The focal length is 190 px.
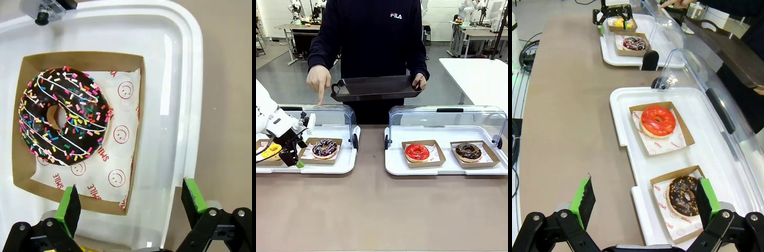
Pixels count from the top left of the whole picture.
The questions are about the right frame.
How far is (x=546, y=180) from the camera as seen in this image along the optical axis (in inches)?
14.37

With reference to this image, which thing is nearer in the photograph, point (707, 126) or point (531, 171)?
point (531, 171)

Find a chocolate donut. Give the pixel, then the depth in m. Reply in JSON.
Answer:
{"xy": [683, 195], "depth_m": 0.372}

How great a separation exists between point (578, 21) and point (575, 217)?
919mm

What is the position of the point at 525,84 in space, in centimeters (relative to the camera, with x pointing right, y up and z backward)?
(-47.1, 17.8, -69.1)

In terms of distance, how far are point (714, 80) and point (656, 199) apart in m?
0.28

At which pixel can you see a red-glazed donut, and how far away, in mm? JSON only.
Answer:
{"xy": [658, 120], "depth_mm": 477}

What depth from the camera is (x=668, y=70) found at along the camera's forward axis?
0.49 meters

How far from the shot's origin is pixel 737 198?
419 millimetres

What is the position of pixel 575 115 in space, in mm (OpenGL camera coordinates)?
(-163, 28, -476)

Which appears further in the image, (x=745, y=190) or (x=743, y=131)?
(x=745, y=190)

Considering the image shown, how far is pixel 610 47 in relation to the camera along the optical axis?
67.4 centimetres

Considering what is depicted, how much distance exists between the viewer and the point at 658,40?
0.57m

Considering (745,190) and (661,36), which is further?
(661,36)

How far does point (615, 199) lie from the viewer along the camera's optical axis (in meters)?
0.37

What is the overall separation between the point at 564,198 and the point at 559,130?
0.17 m

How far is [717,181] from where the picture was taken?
1.436 feet

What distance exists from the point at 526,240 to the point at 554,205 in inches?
12.48

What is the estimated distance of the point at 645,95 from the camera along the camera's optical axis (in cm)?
54.0
